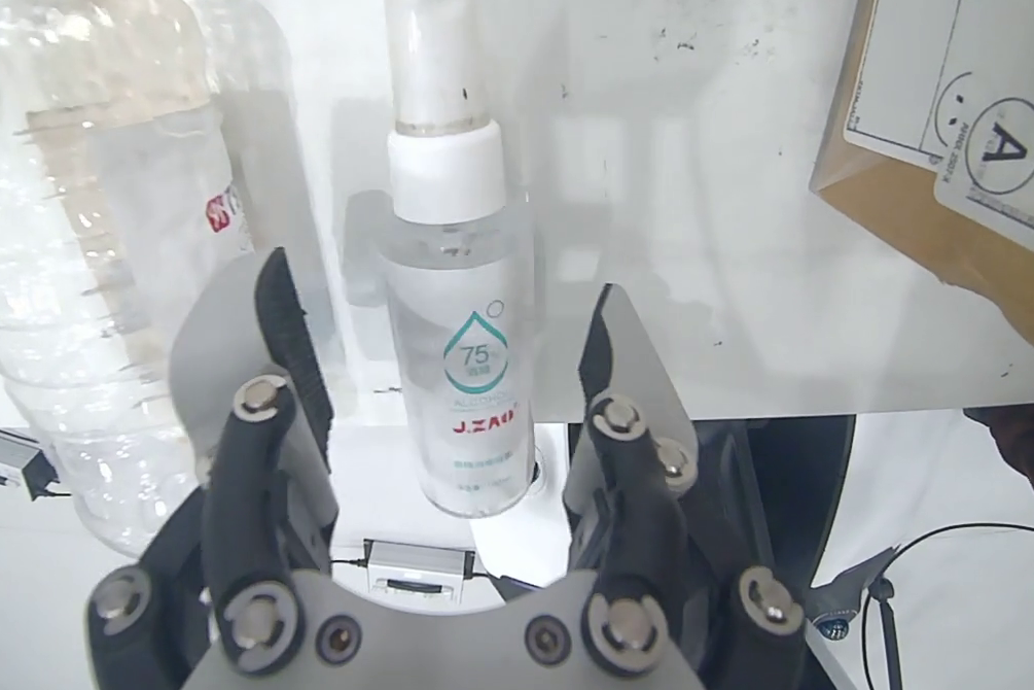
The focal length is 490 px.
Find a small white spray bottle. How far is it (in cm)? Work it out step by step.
Position in the image: (456, 248)
Opposite edges: (383, 253), (531, 246)
Size in pixels = sqrt((531 - 383)^2 + (253 - 246)^2) = 148 px
Physical size: about 3.3 cm
Distance = focal length * physical size / size in pixels = 490 * 3.3 / 148 = 10.9 cm
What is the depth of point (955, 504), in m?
1.01
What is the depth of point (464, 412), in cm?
12.4
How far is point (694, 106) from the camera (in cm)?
12.1
